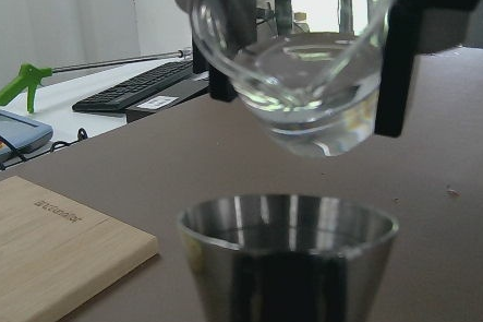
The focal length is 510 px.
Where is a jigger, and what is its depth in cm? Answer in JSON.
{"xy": [289, 266], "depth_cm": 9.1}
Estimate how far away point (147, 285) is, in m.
0.421
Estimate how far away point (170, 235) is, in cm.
49.2
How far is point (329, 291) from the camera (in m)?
0.094
